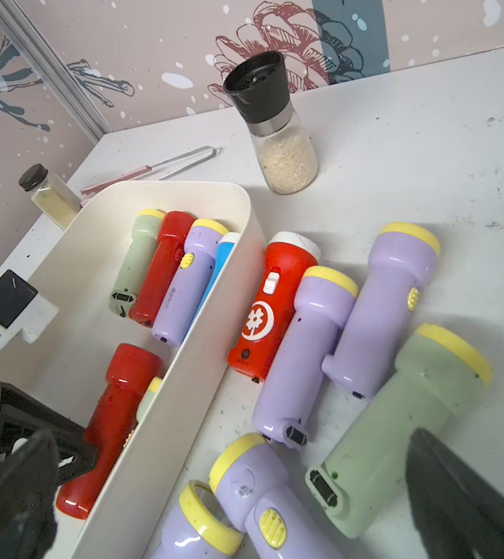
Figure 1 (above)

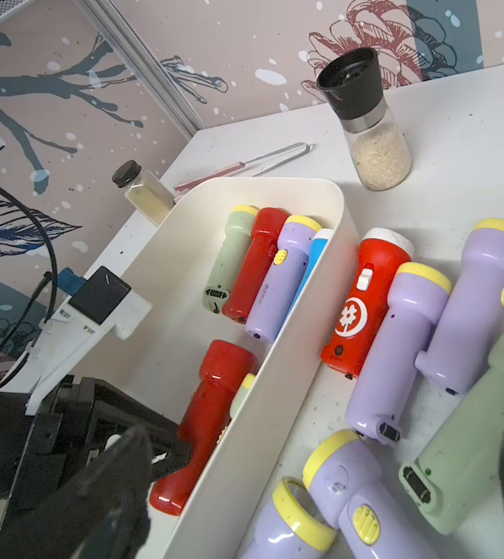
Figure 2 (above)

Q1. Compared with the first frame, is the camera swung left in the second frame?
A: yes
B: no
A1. A

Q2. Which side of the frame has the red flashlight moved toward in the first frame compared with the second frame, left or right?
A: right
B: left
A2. B

